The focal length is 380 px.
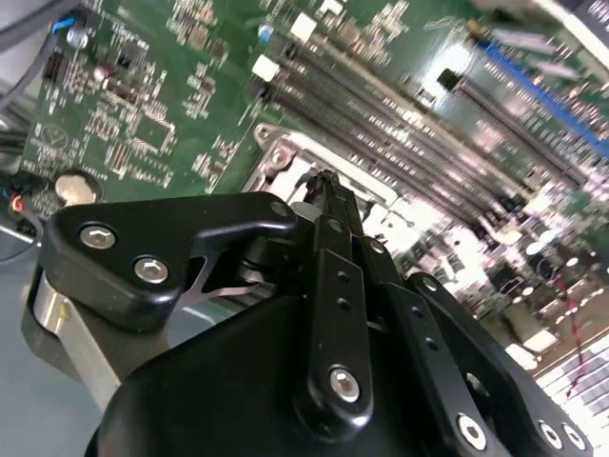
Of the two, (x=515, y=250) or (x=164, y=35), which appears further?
(x=515, y=250)

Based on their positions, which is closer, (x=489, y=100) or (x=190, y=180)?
(x=489, y=100)

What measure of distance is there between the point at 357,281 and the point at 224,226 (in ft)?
0.121

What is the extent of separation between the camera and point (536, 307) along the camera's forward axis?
23.1 centimetres

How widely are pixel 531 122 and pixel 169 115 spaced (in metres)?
0.175

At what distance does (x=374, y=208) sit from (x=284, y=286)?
4.03 inches

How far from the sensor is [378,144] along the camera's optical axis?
0.605ft

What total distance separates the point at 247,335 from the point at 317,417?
2.1 centimetres

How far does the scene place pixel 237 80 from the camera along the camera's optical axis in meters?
0.171

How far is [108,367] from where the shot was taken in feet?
0.214

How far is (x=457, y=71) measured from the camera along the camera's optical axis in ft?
0.554

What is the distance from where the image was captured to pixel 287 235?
114mm

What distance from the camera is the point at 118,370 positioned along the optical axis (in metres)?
0.065

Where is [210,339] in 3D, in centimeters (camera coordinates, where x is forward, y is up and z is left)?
(7.0, -2.1, 1.7)

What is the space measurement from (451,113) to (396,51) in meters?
0.040

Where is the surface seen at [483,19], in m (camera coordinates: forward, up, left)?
(0.138, 0.076, -0.067)

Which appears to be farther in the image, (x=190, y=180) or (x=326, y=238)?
(x=190, y=180)

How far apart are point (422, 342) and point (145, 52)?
0.162 m

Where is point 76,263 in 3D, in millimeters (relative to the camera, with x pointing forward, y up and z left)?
(69, -7, 42)

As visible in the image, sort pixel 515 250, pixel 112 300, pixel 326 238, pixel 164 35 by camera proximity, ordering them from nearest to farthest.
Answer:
pixel 112 300 → pixel 326 238 → pixel 164 35 → pixel 515 250

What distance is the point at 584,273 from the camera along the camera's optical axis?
21.9 cm

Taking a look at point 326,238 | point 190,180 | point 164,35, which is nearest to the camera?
point 326,238

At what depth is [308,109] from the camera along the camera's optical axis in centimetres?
17.5
